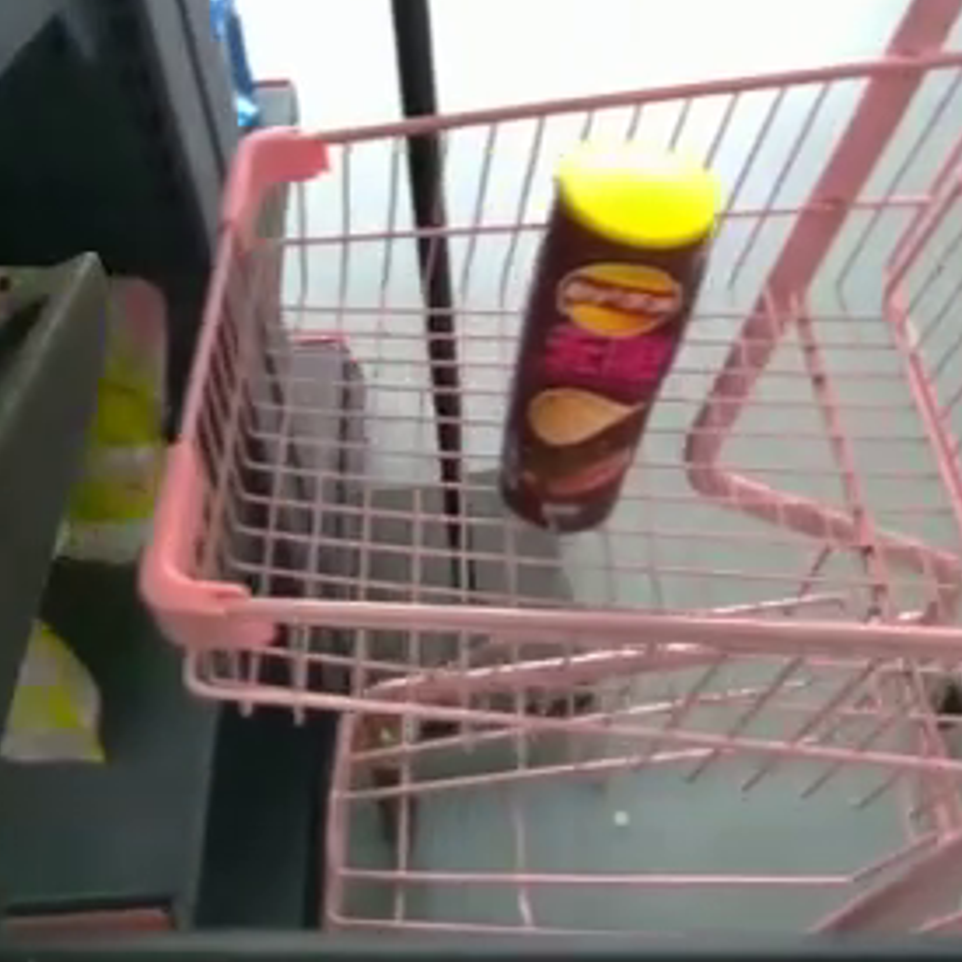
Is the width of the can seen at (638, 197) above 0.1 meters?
No
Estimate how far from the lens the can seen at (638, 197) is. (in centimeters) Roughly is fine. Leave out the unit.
43
